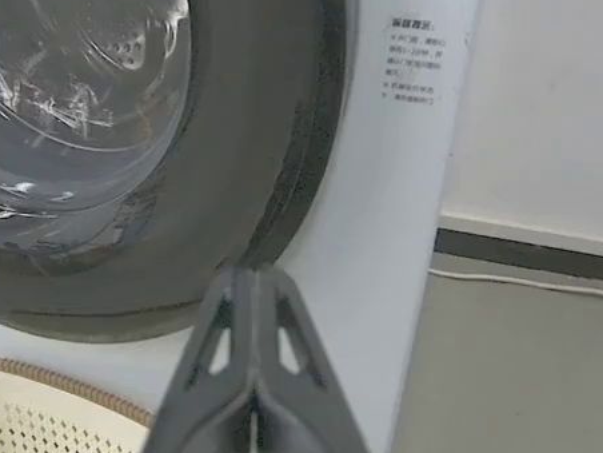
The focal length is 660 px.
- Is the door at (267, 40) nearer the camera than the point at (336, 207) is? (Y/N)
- Y
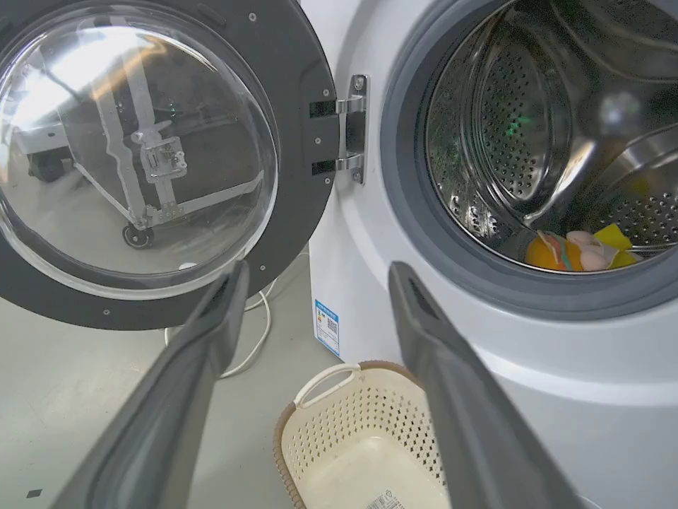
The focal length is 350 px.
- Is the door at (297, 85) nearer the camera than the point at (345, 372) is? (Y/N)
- Y
